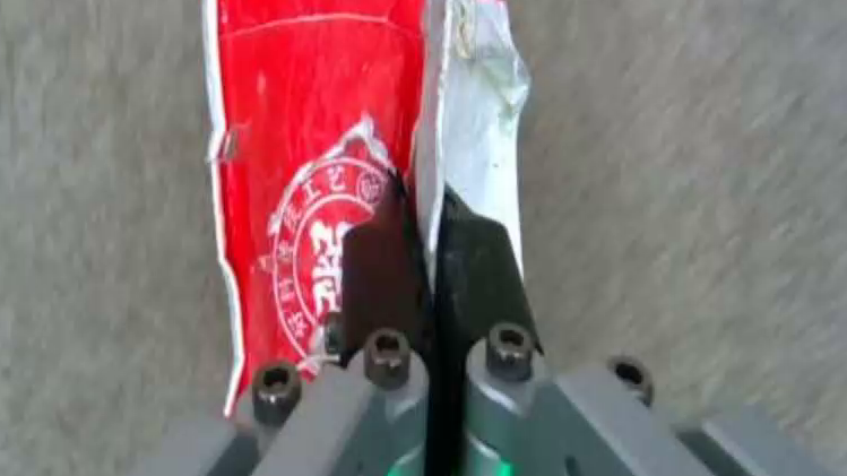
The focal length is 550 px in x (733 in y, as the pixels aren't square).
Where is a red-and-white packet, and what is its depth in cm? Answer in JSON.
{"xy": [362, 61], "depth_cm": 15.4}
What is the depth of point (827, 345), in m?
0.174
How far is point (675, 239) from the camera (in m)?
0.176
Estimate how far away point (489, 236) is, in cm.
12.4
